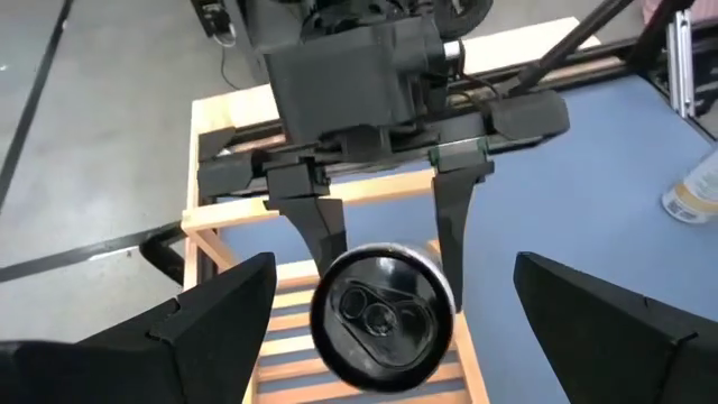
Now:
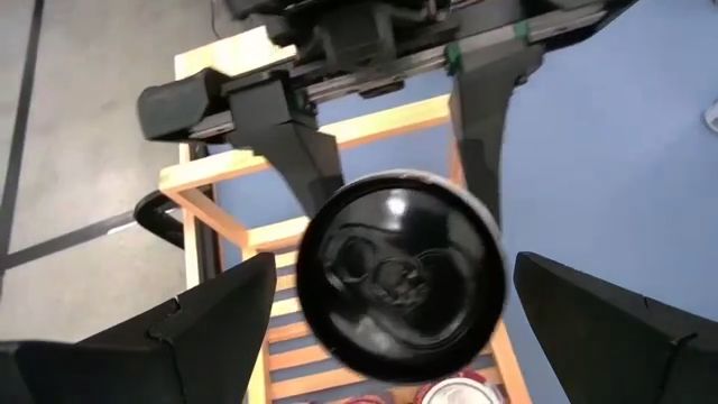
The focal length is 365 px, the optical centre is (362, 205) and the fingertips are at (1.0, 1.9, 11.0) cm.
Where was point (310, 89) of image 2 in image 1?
[326, 168]
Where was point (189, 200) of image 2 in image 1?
[203, 237]
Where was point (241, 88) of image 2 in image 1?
[277, 166]
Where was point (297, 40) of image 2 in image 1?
[322, 138]
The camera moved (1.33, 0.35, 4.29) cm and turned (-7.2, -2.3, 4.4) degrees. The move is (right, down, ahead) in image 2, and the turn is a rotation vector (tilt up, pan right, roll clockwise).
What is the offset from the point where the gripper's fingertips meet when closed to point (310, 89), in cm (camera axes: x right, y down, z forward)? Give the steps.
In image 1: (326, 168)
Lens distortion: small
Corrected for the turn = (326, 168) rotated by (7.2, 2.3, -4.4) degrees = (336, 123)
Shift in y = 123 - 89 = 34 px
Pixels from centre = 123 - 205 = -82 px
Depth = (focal length × move down - pixels from centre × move ahead) / shift = (365 × 0.35 - (-82) × 4.29) / 34 = (127.75 - (-351.78)) / 34 = 479.53 / 34 = 14.1 cm
Right of the camera = (x - centre x) × depth / focal length = (310 - 362) × 14.1 / 365 = -2.0 cm
Down from the camera = (y - centre y) × depth / focal length = (89 - 205) × 14.1 / 365 = -4.5 cm
From the fingertips = (right, down, depth) - fingertips = (-2.0, -4.5, 14.1) - (1.0, 1.9, 11.0) = (-3.0, -6.4, 3.1) cm
Between the fingers? no
